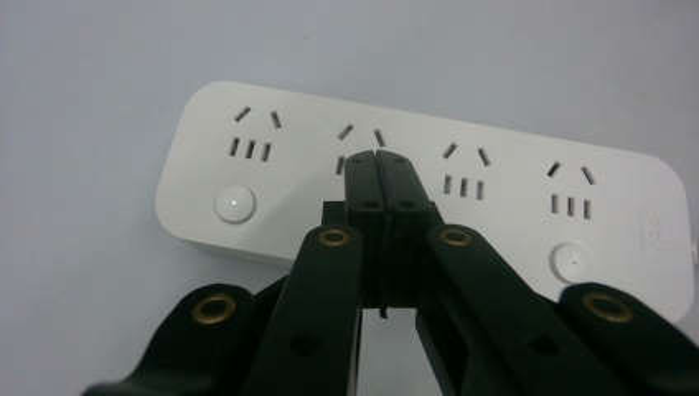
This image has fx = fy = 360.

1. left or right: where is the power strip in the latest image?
Right
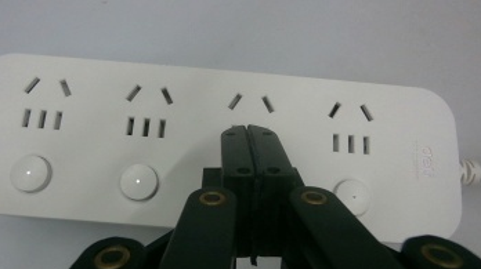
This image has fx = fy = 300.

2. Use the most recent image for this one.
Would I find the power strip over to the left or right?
Left
